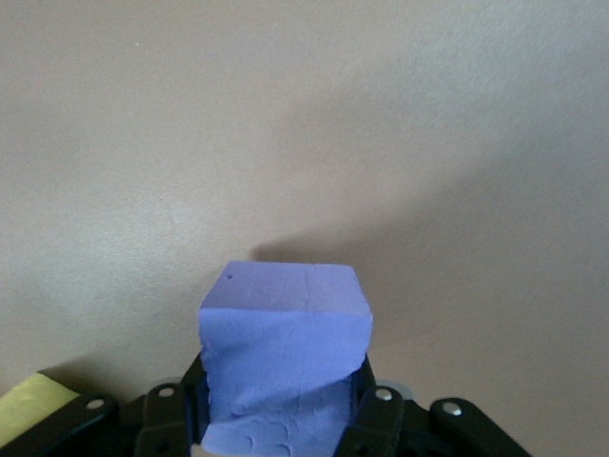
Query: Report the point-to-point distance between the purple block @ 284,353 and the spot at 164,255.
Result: 4.1 in
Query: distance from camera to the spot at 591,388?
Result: 8.2 in
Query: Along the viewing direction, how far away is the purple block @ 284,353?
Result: 4.9 in
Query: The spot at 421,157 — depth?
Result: 7.4 in
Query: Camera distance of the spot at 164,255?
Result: 7.8 in
